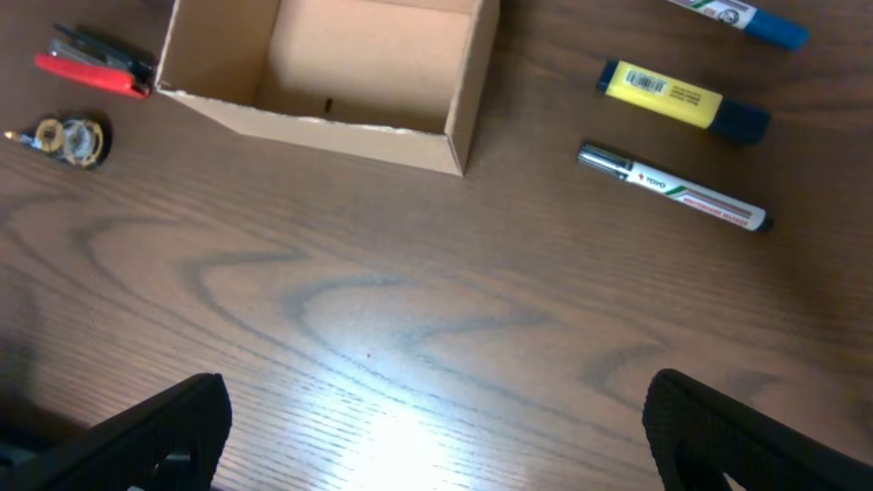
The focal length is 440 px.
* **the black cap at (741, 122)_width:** 3 cm.
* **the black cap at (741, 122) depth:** 30 cm.
